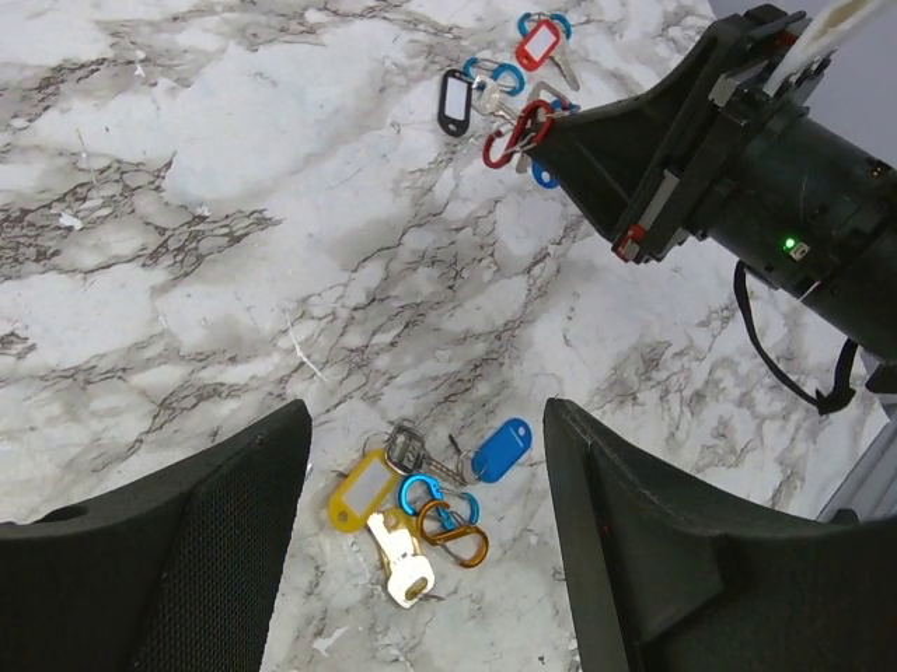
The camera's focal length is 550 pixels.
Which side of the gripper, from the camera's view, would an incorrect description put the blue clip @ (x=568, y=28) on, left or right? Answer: Left
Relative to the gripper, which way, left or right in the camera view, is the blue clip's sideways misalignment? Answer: Right
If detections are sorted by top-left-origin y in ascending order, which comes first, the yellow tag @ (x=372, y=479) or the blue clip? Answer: The blue clip
